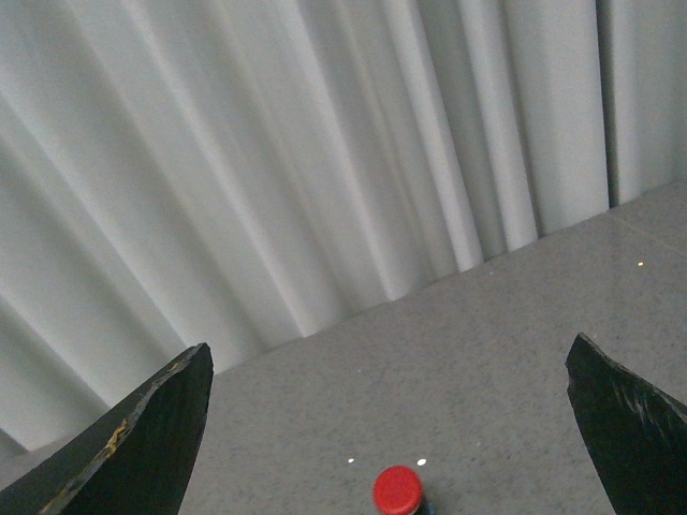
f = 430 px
Now find how far the surface at (x=596, y=34) is from the surface at (x=480, y=468). Reply in plain English.
Straight-line distance, the surface at (x=480, y=468) to the surface at (x=596, y=34): 20.7 inches.

What's the distance from my viewpoint to the surface at (x=596, y=34)? Use a full sentence.
From the viewpoint of this photo, the surface at (x=596, y=34) is 20.7 inches away.

Which is farther out, the surface at (x=26, y=469) or the surface at (x=480, y=468)? Use a full sentence.
From the camera's viewpoint, the farther of the surface at (x=26, y=469) and the surface at (x=480, y=468) is the surface at (x=26, y=469).

How much farther away does the surface at (x=487, y=275) sit than the surface at (x=278, y=427)? Use a full sentence.
The camera's distance to the surface at (x=487, y=275) is greater than its distance to the surface at (x=278, y=427) by 4.2 inches.

What distance separates the surface at (x=466, y=151) from the camera? Use a full sentence.
The camera sees the surface at (x=466, y=151) at a depth of 23.6 inches.

What's the depth to the surface at (x=483, y=364)? Use a full sentence.
The z-distance from the camera to the surface at (x=483, y=364) is 19.4 inches.

